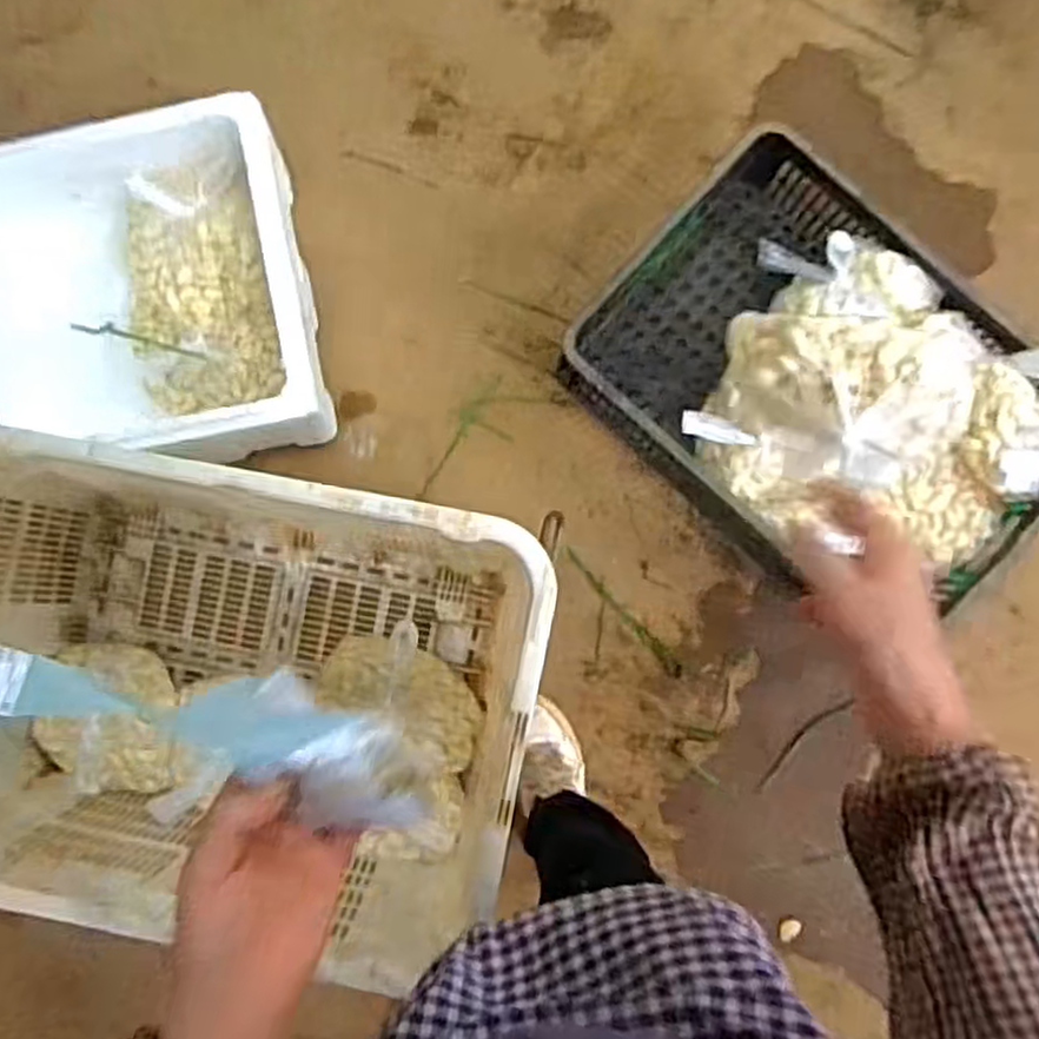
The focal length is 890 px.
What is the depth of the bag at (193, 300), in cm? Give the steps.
Edge pixels: (172, 166), (221, 409)
Physical size ≈ 35.2 cm
Size in pixels = √((221 - 172)² + (409 - 166)²) = 248 px
Distance = focal length · physical size / size in pixels = 890 · 35.2 / 248 = 126.3 cm
